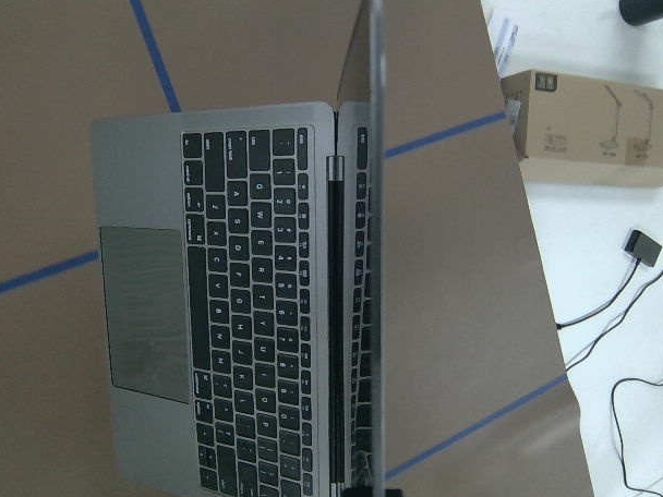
Work out whether point column 25, row 392 or point column 202, row 317 is the more distant one.
Answer:
point column 25, row 392
Work out whether point column 131, row 174 or point column 20, row 427 is the more distant one.
Answer:
point column 20, row 427
Work out whether point column 245, row 190 or point column 561, row 316 is the more distant one.
Answer:
point column 561, row 316
Estimate the camera's range to point column 642, row 262.
Answer:
approximately 93.2 centimeters
Now find how far point column 561, row 316 is from point column 245, row 190.
Answer:
approximately 78.2 centimeters
need distance point column 202, row 317 to point column 642, row 262
Answer:
approximately 92.1 centimeters
How much distance lies between point column 20, row 427 and point column 131, row 174, point to point?
Answer:
approximately 37.2 centimeters
